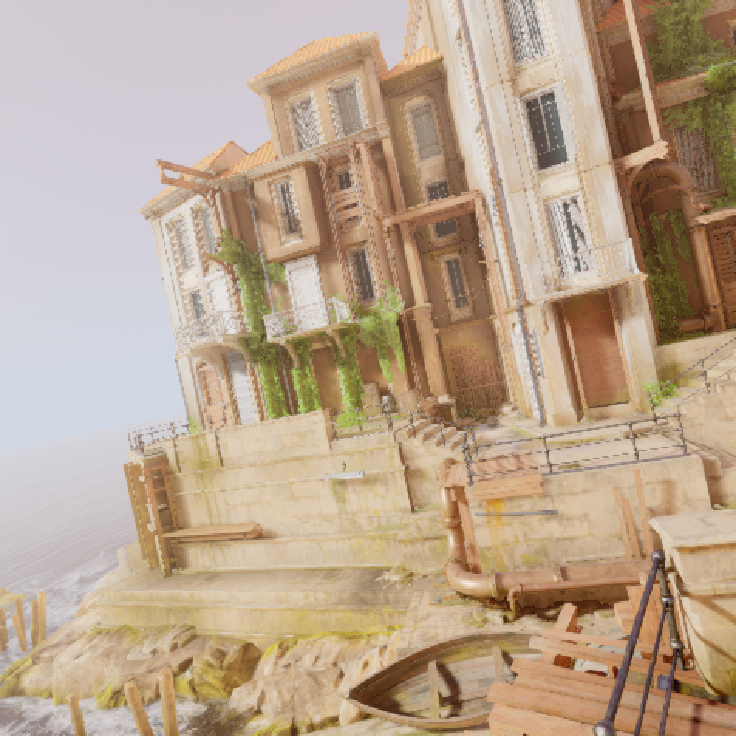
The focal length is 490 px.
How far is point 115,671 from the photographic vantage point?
17381 mm

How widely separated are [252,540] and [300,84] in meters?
20.7

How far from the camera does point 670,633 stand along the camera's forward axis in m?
4.01

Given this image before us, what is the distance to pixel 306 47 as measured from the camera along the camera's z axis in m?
24.3

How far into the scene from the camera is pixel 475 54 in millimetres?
18067

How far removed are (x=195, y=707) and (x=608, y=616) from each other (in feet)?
44.7

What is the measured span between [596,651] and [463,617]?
938 centimetres

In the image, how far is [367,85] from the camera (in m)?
22.6

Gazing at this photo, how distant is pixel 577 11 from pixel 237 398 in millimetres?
21429

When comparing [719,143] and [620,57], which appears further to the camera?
[620,57]

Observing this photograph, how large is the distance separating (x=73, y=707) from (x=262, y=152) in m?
23.6

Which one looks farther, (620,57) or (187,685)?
(620,57)

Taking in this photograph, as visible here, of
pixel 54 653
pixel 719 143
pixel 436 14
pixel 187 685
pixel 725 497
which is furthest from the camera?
pixel 436 14

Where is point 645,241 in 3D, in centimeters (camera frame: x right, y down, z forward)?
(1020, -465, 1838)

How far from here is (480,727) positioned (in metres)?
10.4

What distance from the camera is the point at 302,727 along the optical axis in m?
13.6

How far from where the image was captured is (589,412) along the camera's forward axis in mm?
17359

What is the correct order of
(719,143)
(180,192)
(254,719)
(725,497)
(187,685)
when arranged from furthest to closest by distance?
1. (180,192)
2. (719,143)
3. (187,685)
4. (254,719)
5. (725,497)

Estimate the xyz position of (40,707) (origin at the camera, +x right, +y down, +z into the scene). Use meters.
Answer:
(-12.36, 12.79, 18.49)

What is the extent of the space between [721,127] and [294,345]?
734 inches

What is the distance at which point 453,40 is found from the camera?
2069 cm

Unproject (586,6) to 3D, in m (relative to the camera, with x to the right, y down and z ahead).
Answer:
(8.20, -13.59, 18.72)
